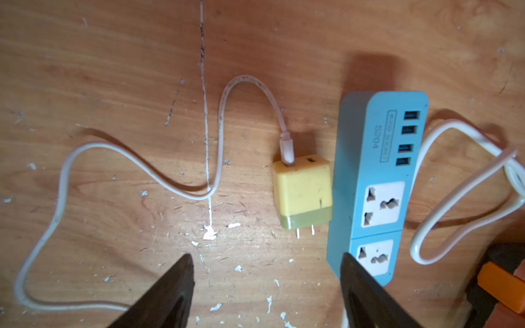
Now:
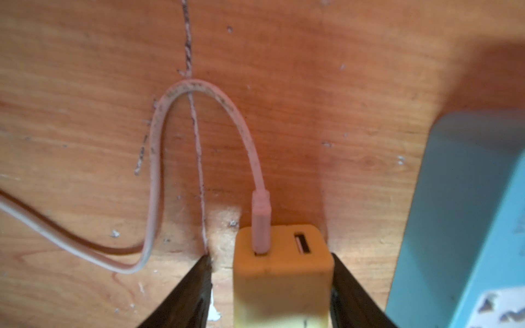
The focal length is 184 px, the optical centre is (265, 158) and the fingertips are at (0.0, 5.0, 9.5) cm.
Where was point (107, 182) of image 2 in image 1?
[146, 131]
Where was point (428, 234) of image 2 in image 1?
[343, 163]
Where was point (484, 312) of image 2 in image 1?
[370, 200]
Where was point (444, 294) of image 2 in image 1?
[349, 193]
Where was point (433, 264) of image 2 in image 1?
[345, 180]
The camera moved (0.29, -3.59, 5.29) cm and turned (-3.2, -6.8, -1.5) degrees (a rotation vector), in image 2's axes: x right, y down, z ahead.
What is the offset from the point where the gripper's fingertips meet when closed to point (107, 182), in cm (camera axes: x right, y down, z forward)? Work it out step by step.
Same point in image 1: (146, 131)
Lens distortion: small
Corrected for the turn = (146, 131) rotated by (3.2, 6.8, 1.5) degrees = (175, 120)
Shift in x = 175 − 107 = 68 px
Pixels from centre = 175 − 265 = -90 px
Depth = (focal length × move right − pixels from centre × move ahead) ÷ shift = (184 × 0.29 − (-90) × 5.29) ÷ 68 = (53.36 − (-476.1)) ÷ 68 = 529.46 ÷ 68 = 7.8 cm
Right of the camera = (x − centre x) × depth ÷ focal length = (107 − 265) × 7.8 ÷ 184 = -6.7 cm
Down from the camera = (y − centre y) × depth ÷ focal length = (182 − 158) × 7.8 ÷ 184 = 1.0 cm
Offset = (right, down, depth) − fingertips = (-6.7, 1.0, 7.8) − (0.0, 5.0, 9.5) = (-6.7, -4.0, -1.7) cm
Between the fingers? no
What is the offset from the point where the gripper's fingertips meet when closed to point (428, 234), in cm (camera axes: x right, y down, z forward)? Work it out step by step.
Same point in image 1: (343, 163)
Lens distortion: small
Corrected for the turn = (343, 163) rotated by (3.2, 6.8, 1.5) degrees = (370, 155)
Shift in y = 155 − 234 = -79 px
Pixels from centre = 155 − 158 = -3 px
Depth = (focal length × move down − pixels from centre × move ahead) ÷ shift = (184 × (-3.59) − (-3) × 5.29) ÷ (-79) = (-660.56 − (-15.87)) ÷ (-79) = -644.69 ÷ (-79) = 8.2 cm
Right of the camera ≈ 7.2 cm
Down from the camera ≈ 3.1 cm
Offset = (right, down, depth) − fingertips = (7.2, 3.1, 8.2) − (0.0, 5.0, 9.5) = (7.2, -1.9, -1.3) cm
Between the fingers? no
